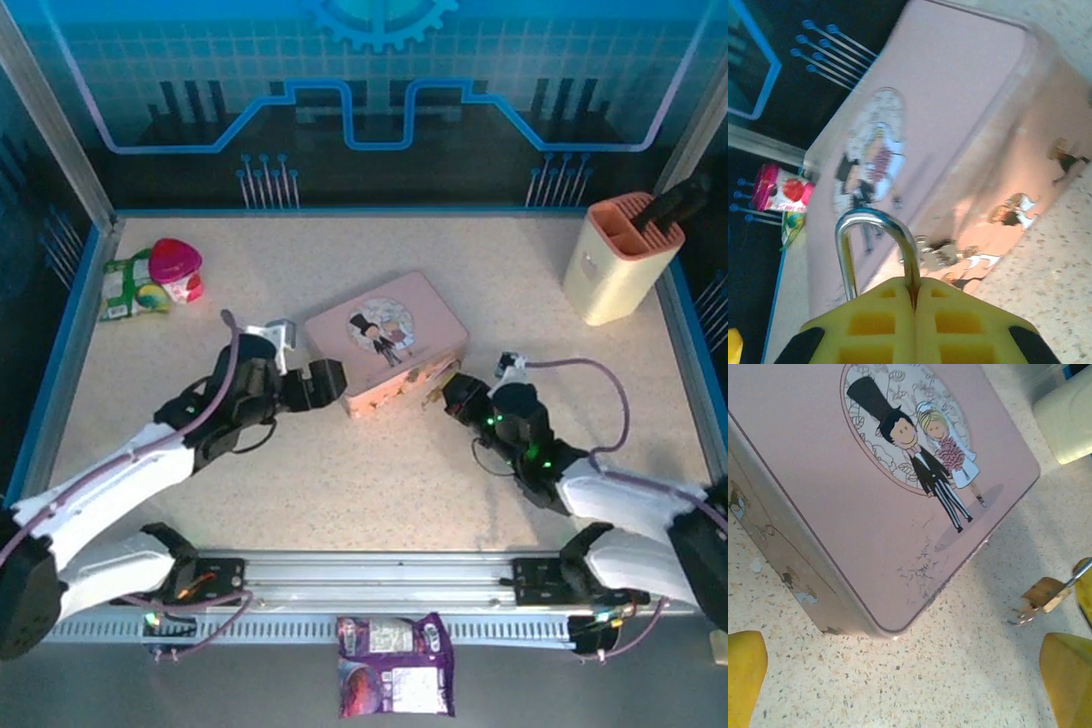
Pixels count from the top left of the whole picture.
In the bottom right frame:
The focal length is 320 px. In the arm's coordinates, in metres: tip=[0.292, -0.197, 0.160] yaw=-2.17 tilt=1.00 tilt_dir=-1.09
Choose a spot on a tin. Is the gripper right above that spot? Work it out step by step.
Tin: at (842, 478)
Where the gripper would land: (769, 650)
Offset right in the picture ~ 0.003 m
Offset up in the picture ~ 0.091 m
Picture right, in the arm's axes = (cos(yaw), sin(yaw)) = (cos(-2.17), sin(-2.17)) = (-0.564, -0.826)
Picture up, in the arm's axes = (-sin(yaw), cos(yaw)) = (0.826, -0.564)
Move = offset right * picture right + offset up * picture up = 0.003 * (-0.564, -0.826) + 0.091 * (0.826, -0.564) = (0.073, -0.054) m
Target = tip + move = (0.292, -0.197) + (0.073, -0.054) = (0.365, -0.251) m
Length of the move = sqrt(0.073**2 + (-0.054)**2) = 0.091 m
Lined up (within 0.02 m)? 0.091 >= 0.02, so no
